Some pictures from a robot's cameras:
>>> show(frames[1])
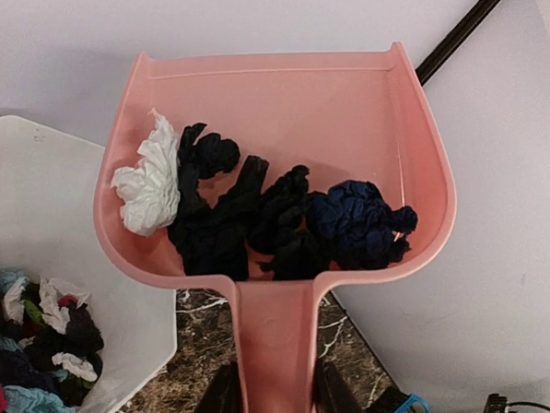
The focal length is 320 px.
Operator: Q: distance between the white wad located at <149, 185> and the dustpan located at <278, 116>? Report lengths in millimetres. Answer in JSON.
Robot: {"result_mm": 67}
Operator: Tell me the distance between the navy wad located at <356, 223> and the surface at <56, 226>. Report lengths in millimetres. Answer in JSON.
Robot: {"result_mm": 267}
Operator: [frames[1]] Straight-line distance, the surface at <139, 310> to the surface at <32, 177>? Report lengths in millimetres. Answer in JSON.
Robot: {"result_mm": 143}
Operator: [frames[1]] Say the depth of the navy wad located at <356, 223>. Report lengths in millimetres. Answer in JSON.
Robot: {"result_mm": 118}
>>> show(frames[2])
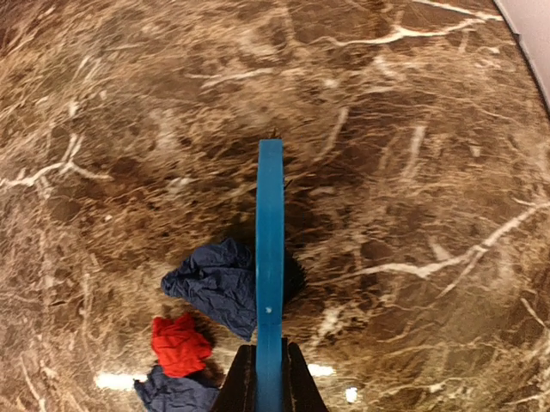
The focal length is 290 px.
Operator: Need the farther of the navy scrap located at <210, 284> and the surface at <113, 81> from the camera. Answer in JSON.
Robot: {"result": "surface at <113, 81>"}
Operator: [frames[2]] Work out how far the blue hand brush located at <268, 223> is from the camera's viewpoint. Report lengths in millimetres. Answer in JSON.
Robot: {"result_mm": 82}
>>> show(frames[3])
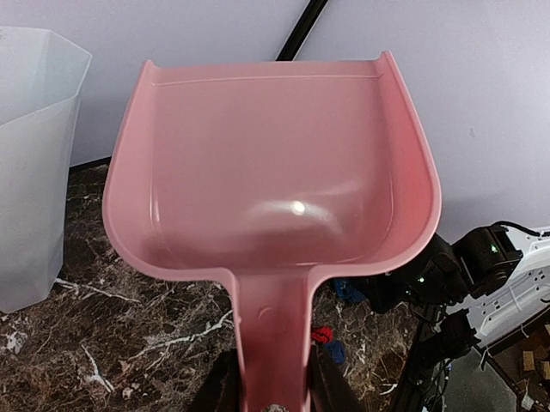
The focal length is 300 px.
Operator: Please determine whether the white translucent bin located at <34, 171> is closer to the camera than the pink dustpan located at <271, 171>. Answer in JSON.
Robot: {"result": false}
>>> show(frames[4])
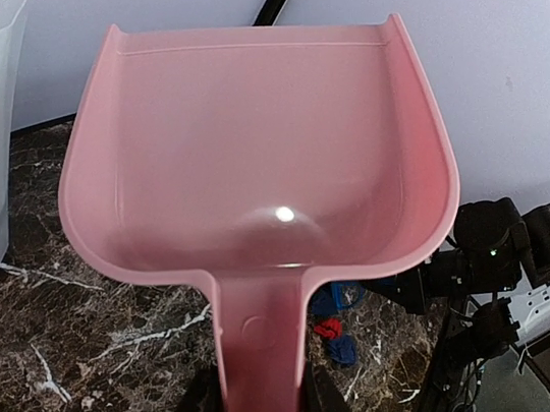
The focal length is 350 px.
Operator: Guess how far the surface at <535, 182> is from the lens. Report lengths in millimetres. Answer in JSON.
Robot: {"result_mm": 566}
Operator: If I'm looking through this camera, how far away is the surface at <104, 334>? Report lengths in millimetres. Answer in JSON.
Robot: {"result_mm": 327}
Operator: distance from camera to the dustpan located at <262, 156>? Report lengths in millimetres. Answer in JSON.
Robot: {"result_mm": 140}
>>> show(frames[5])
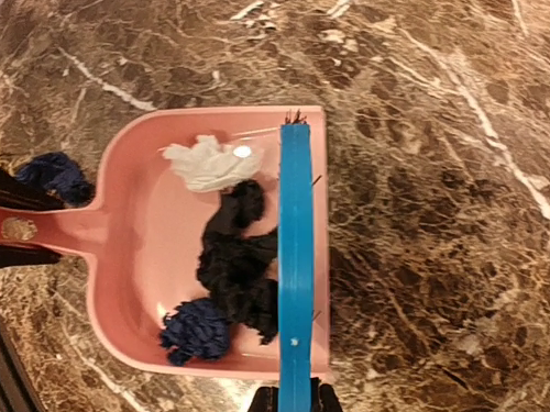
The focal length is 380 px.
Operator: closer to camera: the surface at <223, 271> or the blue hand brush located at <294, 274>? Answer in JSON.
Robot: {"result": "blue hand brush located at <294, 274>"}
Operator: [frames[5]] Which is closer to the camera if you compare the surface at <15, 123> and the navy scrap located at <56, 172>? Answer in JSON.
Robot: {"result": "navy scrap located at <56, 172>"}
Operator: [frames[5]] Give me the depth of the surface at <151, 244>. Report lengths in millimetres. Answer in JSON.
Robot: {"result_mm": 212}
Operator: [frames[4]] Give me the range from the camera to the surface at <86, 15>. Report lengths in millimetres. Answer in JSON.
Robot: {"result_mm": 401}
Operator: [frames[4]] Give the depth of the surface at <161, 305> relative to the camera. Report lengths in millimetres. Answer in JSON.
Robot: {"result_mm": 385}
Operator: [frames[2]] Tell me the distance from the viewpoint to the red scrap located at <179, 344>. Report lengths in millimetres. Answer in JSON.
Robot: {"result_mm": 143}
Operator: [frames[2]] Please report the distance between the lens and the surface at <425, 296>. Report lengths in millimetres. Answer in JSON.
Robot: {"result_mm": 159}
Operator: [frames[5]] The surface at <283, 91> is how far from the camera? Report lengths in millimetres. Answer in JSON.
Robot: {"result_mm": 225}
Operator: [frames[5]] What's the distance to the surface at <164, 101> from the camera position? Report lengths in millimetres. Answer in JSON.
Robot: {"result_mm": 248}
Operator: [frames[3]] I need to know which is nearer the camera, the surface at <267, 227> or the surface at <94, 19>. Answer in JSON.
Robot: {"result": "surface at <267, 227>"}
